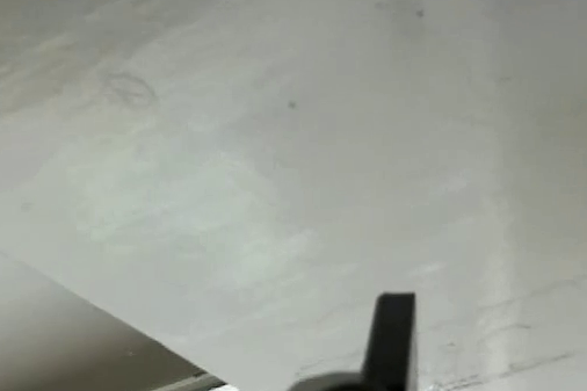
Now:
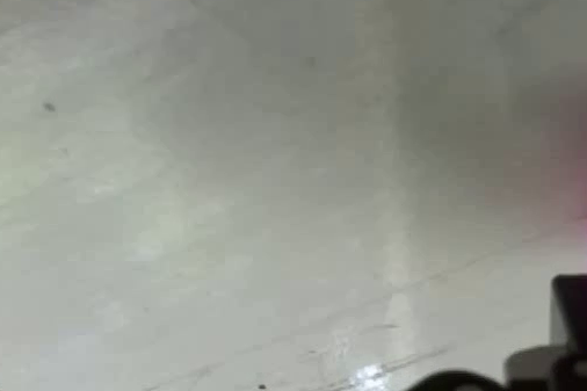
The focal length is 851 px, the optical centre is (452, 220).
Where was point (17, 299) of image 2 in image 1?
[219, 273]
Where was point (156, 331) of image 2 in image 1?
[323, 313]
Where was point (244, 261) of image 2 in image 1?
[411, 253]
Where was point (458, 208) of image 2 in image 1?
out of view
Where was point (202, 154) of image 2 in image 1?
[398, 154]
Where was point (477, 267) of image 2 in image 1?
out of view
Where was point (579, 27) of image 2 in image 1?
out of view
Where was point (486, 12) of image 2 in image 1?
out of view
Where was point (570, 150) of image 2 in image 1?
out of view
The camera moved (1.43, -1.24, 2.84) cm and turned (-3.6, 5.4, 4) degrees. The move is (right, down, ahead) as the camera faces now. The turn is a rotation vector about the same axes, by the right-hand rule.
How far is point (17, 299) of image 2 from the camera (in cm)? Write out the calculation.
In image 1: (219, 273)
Lens distortion: small
Corrected for the turn = (219, 273) rotated by (3.6, -5.4, -4) degrees = (134, 240)
Parallax in x = 134 − 17 = 117 px
Pixels from centre = 134 − 452 = -318 px
Depth = (focal length × move right − pixels from centre × move ahead) / parallax = (851 × 1.43 − (-318) × 2.84) / 117 = (1216.93 − (-903.12)) / 117 = 2120.05 / 117 = 18.1 cm
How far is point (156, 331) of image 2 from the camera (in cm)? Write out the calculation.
In image 1: (323, 313)
Lens distortion: small
Corrected for the turn = (323, 313) rotated by (3.6, -5.4, -4) degrees = (246, 272)
Parallax in x = 246 − 156 = 90 px
Pixels from centre = 246 − 452 = -206 px
Depth = (focal length × move right − pixels from centre × move ahead) / parallax = (851 × 1.43 − (-206) × 2.84) / 90 = (1216.93 − (-585.04)) / 90 = 1801.97 / 90 = 20.0 cm
